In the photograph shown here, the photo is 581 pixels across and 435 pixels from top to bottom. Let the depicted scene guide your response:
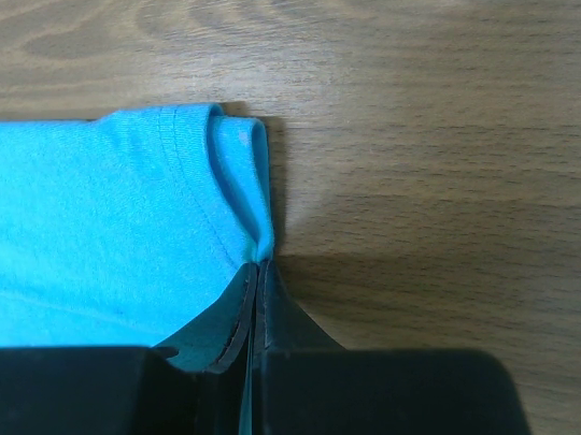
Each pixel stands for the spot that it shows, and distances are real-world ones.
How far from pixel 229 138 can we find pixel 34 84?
0.098 meters

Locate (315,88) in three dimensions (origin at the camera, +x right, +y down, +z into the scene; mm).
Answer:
(8, -40, 132)

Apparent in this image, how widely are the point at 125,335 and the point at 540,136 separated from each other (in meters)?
0.174

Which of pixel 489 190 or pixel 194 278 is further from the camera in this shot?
pixel 194 278

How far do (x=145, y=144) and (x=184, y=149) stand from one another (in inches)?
0.67

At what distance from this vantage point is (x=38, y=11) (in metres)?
0.160

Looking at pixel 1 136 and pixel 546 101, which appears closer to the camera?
pixel 546 101

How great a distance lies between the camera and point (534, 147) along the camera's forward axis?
116 mm

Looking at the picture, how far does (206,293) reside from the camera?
6.42 inches

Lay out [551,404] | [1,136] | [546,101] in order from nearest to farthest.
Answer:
[546,101] < [551,404] < [1,136]

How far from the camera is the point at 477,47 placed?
114 mm

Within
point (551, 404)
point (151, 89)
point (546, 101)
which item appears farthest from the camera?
point (151, 89)

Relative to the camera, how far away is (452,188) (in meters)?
0.126

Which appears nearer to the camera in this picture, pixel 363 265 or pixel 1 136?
pixel 363 265

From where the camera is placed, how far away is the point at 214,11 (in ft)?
0.447

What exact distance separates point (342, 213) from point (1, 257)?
173 millimetres

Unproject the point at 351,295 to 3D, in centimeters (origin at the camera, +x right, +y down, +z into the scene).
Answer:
(2.1, 2.7, 14.6)

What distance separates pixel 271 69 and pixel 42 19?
99 mm

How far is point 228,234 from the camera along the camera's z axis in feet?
0.492

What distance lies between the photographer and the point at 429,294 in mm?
137

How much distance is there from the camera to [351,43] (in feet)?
0.409

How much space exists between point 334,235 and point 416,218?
0.027 m

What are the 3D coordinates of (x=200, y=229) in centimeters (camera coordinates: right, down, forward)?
(-3.3, 0.4, 15.4)
